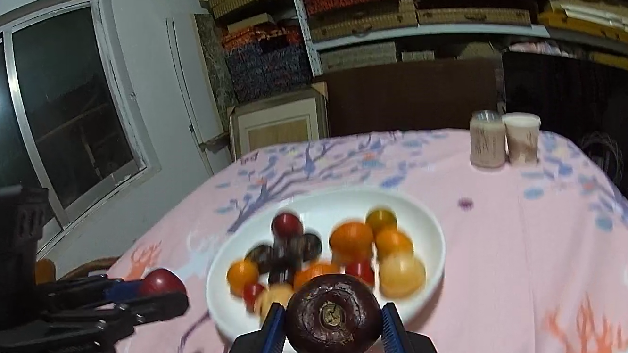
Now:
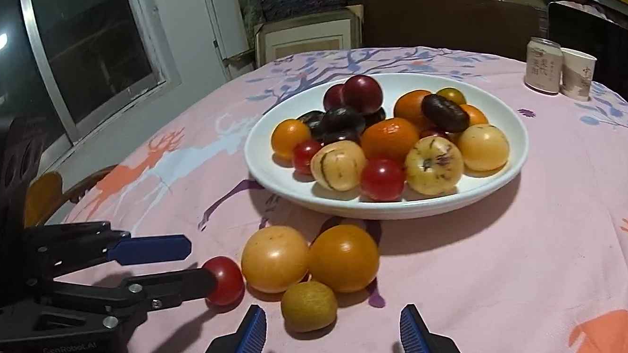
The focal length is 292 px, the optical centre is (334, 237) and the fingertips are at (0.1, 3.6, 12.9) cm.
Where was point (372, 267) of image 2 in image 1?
out of view
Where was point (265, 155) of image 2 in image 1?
[223, 291]
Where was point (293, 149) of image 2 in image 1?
[243, 288]
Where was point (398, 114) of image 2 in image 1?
[332, 245]
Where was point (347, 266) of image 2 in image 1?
out of view
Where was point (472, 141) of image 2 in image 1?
[388, 272]
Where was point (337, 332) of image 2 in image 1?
out of view
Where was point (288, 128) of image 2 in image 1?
[239, 268]
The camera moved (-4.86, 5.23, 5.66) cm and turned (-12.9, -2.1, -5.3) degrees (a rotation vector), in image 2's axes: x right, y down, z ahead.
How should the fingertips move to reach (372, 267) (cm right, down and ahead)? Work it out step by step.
Match in image 1: out of view, so can't triangulate
Depth ~ 15.0 cm
Right of the camera = (x - centre x) * depth / focal length = (372 - 334) * 15.0 / 292 = 2.0 cm
Down from the camera = (y - centre y) * depth / focal length = (267 - 237) * 15.0 / 292 = 1.5 cm
Offset = (right, down, depth) - fingertips = (2.0, 1.5, 15.0) - (0.1, 3.6, 12.9) = (1.9, -2.1, 2.1) cm
Is that point where the fingertips would close? no
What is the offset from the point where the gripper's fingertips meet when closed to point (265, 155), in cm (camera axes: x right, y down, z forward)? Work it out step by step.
Match in image 1: (223, 291)
Lens distortion: too large to triangulate
Depth ~ 25.1 cm
Right of the camera ~ -6.2 cm
Down from the camera ~ -7.4 cm
Offset = (right, down, depth) - fingertips = (-6.2, -7.4, 25.1) - (0.1, 3.6, 12.9) = (-6.3, -11.0, 12.2) cm
Is that point where the fingertips would close? no
